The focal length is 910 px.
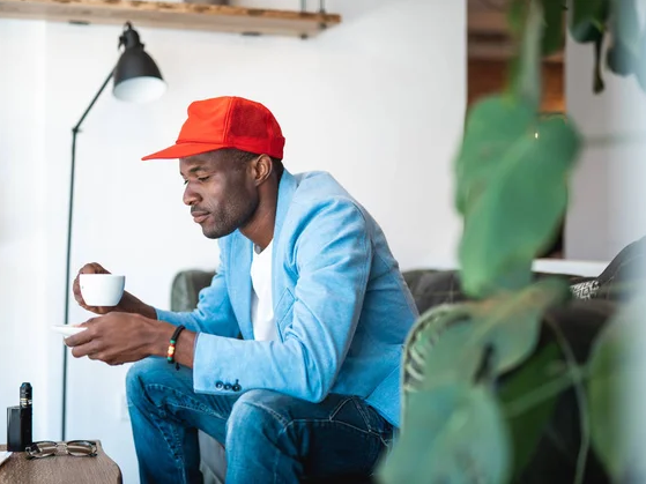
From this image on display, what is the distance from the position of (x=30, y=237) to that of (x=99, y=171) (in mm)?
331

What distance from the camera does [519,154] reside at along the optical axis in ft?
1.84

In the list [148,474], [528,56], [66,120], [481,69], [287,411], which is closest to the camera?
[528,56]

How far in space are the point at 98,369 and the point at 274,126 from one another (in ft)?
4.72

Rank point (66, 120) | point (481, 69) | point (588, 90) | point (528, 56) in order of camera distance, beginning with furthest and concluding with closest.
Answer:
1. point (481, 69)
2. point (588, 90)
3. point (66, 120)
4. point (528, 56)

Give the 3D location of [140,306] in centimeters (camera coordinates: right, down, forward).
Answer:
(-45, 16, 226)

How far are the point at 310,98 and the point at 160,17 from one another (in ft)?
2.08

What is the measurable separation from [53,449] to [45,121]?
154 cm

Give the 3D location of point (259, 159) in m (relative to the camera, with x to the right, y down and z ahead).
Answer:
(-0.15, -0.19, 2.15)

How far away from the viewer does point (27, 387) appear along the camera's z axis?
2036mm

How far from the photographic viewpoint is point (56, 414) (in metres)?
3.17

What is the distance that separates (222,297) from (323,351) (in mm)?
741

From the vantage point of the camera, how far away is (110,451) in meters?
3.24

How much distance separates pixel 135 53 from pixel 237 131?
918mm

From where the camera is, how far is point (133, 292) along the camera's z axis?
325cm

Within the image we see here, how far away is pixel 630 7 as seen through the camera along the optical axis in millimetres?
688

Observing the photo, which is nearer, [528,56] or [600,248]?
[528,56]

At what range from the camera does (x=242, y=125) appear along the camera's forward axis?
6.87 feet

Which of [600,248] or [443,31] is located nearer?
[443,31]

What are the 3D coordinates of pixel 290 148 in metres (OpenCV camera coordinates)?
(-0.12, -0.35, 3.41)

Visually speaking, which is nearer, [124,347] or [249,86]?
[124,347]

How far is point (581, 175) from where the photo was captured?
16.8 feet

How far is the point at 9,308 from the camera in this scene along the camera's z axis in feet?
10.5
